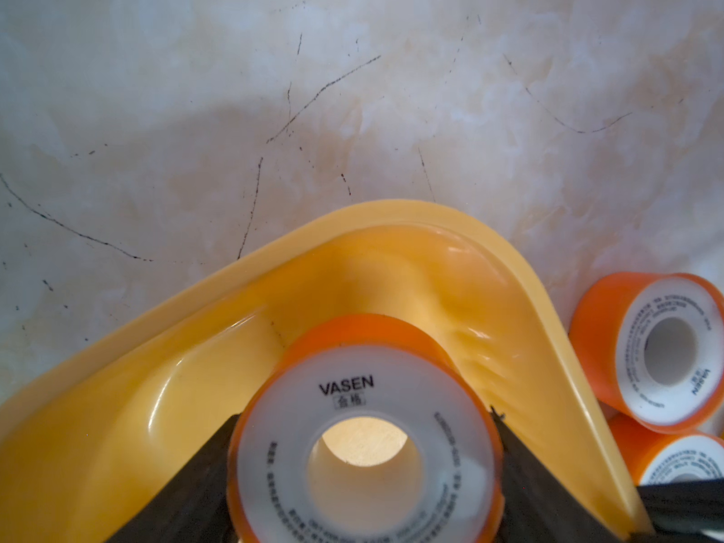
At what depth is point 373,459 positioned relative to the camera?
144 mm

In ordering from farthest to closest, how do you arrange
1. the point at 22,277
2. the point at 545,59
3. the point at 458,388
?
1. the point at 545,59
2. the point at 22,277
3. the point at 458,388

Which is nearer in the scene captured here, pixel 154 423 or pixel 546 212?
pixel 154 423

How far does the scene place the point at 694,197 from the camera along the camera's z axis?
0.17 metres

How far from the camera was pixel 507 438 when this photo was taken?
3.19 inches

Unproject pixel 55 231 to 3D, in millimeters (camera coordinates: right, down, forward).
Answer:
(-121, -15, 118)

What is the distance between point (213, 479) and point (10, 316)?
116 mm

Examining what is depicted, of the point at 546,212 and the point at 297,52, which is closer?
the point at 297,52

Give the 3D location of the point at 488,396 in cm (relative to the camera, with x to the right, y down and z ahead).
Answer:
(5.8, 5.3, 14.2)

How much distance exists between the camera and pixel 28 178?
11.5cm

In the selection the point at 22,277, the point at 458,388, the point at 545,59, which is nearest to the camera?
the point at 458,388

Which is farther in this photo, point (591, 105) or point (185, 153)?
point (591, 105)

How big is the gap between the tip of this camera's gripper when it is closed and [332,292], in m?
0.06

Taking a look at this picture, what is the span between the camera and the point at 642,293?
0.14 m

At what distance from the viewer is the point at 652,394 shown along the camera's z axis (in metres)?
0.15

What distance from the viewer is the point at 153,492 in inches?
4.93

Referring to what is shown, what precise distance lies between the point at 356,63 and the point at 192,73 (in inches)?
2.71

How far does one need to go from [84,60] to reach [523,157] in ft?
0.63

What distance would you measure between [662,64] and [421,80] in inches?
5.25

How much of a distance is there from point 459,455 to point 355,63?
0.464 feet

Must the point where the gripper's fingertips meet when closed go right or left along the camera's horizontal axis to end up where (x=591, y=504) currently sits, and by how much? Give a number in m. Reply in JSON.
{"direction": "right", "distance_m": 0.078}

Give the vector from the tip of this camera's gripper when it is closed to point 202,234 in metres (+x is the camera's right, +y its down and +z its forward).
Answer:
(-0.066, -0.062, 0.030)

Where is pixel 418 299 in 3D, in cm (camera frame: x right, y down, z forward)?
(2.6, 1.2, 13.9)

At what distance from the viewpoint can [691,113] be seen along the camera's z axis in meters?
0.16

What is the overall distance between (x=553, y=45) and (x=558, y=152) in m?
0.05

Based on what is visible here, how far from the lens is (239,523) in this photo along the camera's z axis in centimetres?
6.6

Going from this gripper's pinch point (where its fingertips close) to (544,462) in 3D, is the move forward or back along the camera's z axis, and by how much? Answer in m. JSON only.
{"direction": "forward", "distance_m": 0.026}
